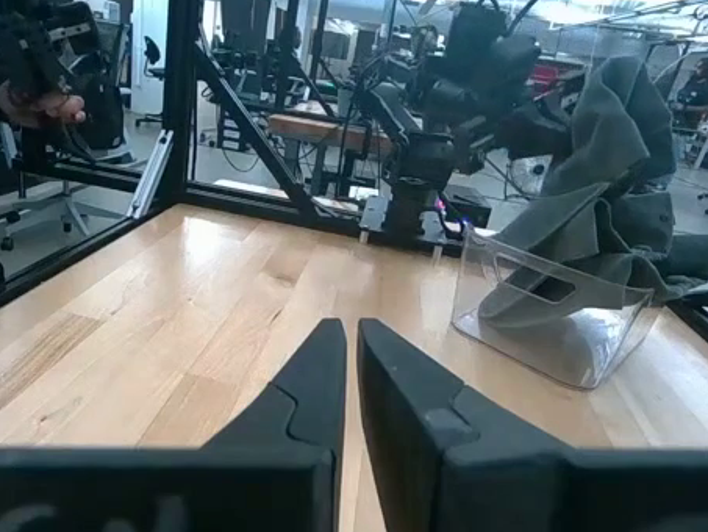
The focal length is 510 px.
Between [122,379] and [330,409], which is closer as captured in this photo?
[330,409]

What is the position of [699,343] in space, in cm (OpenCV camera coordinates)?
(43.2, 9.8, 68.8)

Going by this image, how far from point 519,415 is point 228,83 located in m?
0.664

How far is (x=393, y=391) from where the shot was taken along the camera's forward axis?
0.080 meters

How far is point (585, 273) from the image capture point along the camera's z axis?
0.491m

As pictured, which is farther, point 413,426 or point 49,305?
point 49,305

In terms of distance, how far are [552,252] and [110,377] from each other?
41.3 cm

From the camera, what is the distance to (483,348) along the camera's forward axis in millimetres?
553

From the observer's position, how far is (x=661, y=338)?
67.5cm

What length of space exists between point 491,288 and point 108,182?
26.85 inches

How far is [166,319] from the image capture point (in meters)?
0.473

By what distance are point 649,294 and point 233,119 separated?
62.4 cm

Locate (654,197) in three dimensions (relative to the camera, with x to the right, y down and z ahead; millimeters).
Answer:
(286, -65, 520)

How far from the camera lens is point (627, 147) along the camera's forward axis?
49.6cm

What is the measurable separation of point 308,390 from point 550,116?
0.555 m

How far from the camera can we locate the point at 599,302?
48.9 centimetres

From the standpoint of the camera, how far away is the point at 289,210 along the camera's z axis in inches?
33.73

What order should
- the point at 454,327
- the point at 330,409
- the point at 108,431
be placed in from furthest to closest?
the point at 454,327, the point at 108,431, the point at 330,409

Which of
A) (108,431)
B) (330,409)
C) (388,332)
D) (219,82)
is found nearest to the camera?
(330,409)

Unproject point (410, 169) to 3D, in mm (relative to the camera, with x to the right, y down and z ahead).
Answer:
(77, -137, 736)

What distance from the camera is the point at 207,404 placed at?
0.370 m

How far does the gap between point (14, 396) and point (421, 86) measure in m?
0.553
